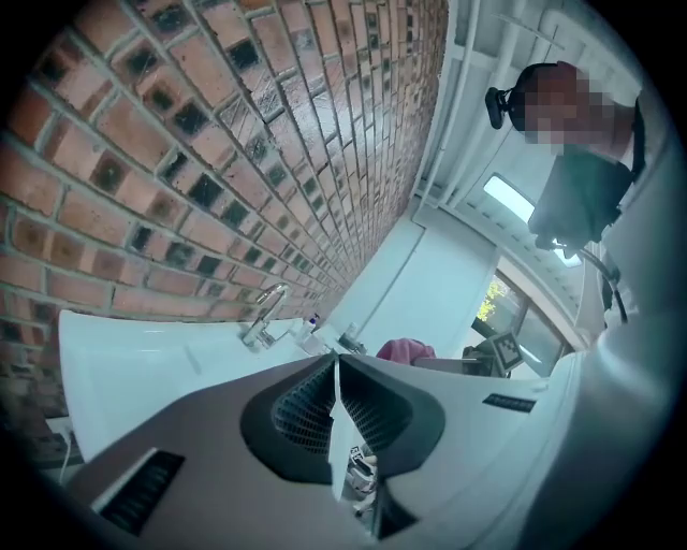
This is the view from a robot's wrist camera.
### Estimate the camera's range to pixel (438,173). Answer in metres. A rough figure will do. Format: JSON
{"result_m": 1.67}

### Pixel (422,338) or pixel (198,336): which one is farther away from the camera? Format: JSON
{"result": "pixel (422,338)"}

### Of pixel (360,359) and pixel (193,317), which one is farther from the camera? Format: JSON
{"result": "pixel (193,317)"}

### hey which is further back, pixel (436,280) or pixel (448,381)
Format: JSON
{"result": "pixel (436,280)"}

